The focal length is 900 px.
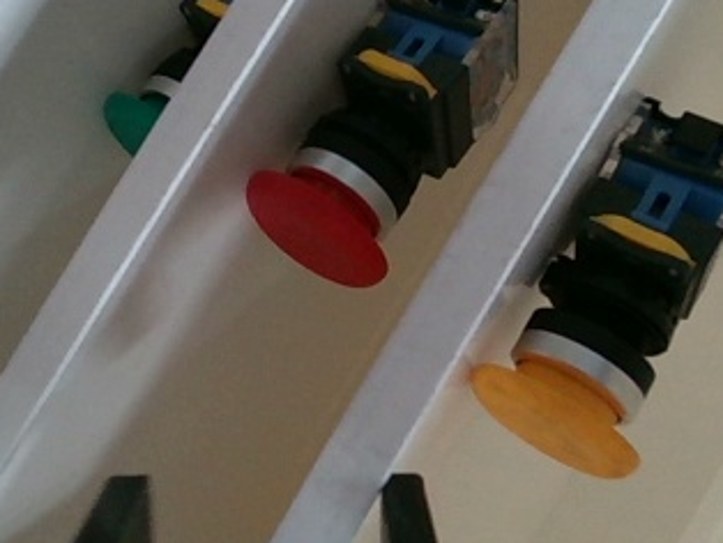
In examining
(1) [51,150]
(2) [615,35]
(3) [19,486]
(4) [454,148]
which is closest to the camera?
(2) [615,35]

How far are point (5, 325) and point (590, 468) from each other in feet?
0.534

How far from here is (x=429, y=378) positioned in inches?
6.17

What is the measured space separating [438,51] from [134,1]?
91mm

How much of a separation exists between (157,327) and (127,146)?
0.253 ft

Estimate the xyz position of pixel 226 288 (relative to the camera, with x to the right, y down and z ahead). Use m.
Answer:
(-0.032, 0.004, 0.214)

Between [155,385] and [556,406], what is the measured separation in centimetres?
9.2

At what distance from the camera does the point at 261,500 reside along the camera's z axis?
26.5 cm

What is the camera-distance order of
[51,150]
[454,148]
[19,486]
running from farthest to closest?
1. [51,150]
2. [454,148]
3. [19,486]

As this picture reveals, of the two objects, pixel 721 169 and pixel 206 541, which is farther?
pixel 206 541

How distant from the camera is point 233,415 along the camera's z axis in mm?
242

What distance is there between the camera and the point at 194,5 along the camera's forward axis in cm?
24.6

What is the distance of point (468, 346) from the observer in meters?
0.159

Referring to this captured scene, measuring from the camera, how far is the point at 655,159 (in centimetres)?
17.5

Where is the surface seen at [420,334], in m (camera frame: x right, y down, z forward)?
(0.010, 0.011, 0.158)

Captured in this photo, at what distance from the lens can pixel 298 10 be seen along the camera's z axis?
17.7cm

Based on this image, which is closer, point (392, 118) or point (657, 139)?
point (657, 139)

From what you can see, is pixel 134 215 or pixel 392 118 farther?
pixel 392 118

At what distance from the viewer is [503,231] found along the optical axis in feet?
0.520

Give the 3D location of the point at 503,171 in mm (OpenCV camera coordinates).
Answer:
(25, -18, 160)

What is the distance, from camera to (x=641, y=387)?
175mm

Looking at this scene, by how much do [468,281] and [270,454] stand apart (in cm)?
12.3

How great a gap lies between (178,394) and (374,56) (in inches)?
3.70
